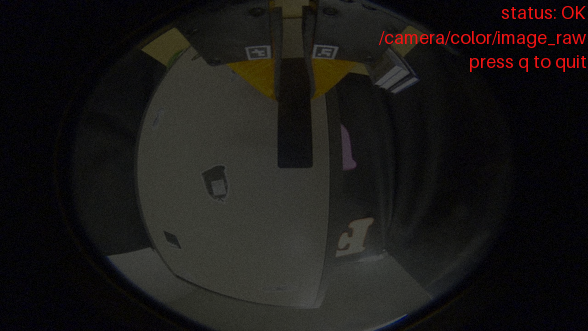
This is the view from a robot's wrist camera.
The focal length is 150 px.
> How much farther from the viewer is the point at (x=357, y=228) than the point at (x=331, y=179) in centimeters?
58.5 cm
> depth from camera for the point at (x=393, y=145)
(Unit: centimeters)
70.3 cm
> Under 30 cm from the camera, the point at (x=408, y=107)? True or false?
false
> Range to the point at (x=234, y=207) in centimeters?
18.0 cm
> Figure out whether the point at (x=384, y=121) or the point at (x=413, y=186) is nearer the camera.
the point at (x=413, y=186)
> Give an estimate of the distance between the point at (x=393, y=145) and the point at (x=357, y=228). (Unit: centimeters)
60.3 cm
